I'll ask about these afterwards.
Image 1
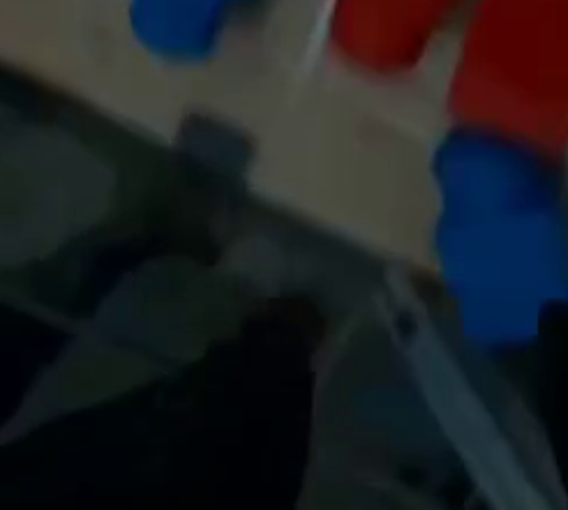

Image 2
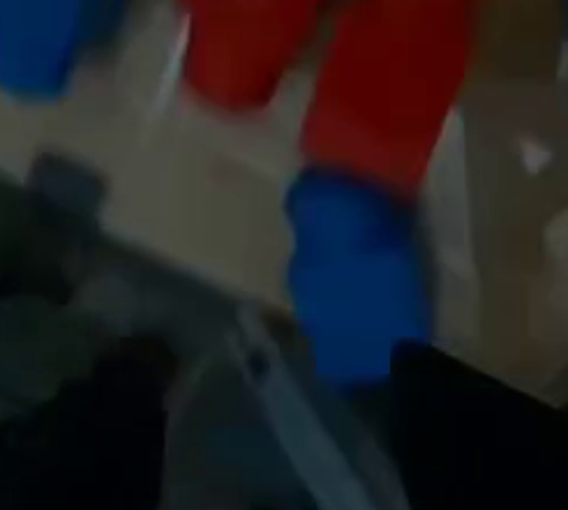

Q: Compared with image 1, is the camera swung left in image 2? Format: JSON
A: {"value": "no"}
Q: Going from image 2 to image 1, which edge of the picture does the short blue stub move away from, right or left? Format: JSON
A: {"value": "left"}
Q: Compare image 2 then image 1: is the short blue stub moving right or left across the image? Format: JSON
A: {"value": "right"}
